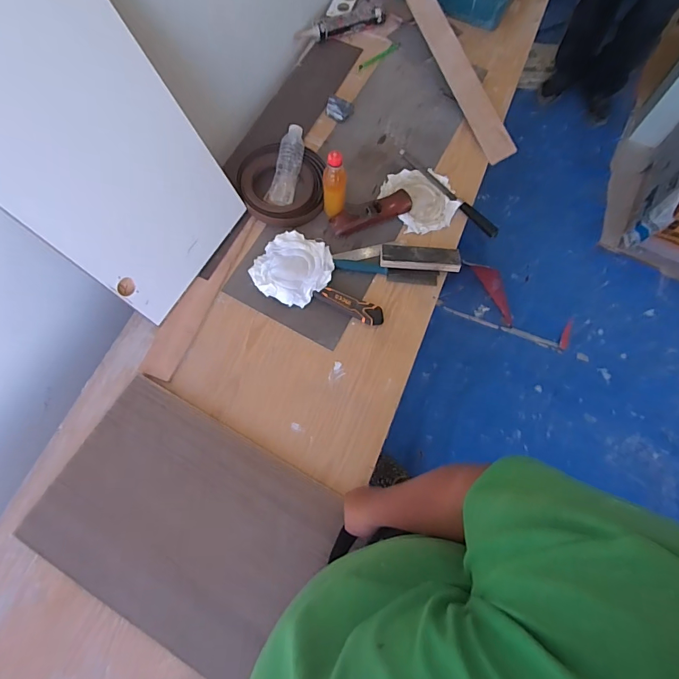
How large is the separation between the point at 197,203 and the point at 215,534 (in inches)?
25.12

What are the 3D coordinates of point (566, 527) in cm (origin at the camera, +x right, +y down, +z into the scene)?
(11.3, 9.3, 20.4)

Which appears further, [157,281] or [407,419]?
[407,419]

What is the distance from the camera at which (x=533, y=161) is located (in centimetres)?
179.1

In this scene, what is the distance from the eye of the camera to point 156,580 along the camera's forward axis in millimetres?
704

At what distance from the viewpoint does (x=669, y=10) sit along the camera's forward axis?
1.522 metres

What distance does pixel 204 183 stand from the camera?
839 mm

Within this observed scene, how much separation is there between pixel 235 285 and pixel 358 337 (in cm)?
29.4

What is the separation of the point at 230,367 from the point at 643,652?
2.583 ft

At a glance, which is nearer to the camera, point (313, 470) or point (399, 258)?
point (313, 470)

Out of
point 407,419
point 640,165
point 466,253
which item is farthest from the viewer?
point 640,165

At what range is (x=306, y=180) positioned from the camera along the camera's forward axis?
98.1 cm

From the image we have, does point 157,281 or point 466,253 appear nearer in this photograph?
point 157,281

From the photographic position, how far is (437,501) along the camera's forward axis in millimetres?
429

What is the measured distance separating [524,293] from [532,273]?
0.314 ft

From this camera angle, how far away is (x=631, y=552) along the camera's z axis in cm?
17.0

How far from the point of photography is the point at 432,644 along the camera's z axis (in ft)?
0.651

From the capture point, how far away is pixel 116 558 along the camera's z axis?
0.712 m

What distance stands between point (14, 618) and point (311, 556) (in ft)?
1.667

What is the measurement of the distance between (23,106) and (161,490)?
0.640 m

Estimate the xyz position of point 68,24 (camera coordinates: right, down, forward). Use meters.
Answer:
(-0.381, -0.444, 0.579)

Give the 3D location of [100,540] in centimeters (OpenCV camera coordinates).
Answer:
(-41.9, 35.1, 71.9)

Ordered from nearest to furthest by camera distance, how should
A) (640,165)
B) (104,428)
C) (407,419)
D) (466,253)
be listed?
(104,428)
(407,419)
(466,253)
(640,165)
